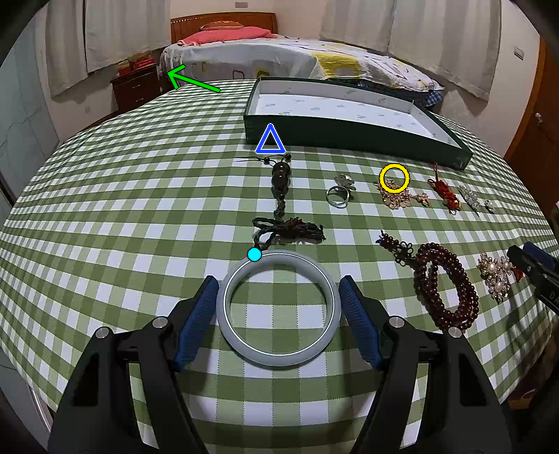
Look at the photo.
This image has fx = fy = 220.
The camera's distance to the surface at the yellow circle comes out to 20 cm.
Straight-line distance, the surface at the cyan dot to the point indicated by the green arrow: 213 cm.
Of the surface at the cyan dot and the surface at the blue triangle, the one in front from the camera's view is the surface at the cyan dot.
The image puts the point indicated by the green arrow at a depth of 141 cm.
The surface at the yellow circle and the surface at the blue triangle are 14 cm apart.
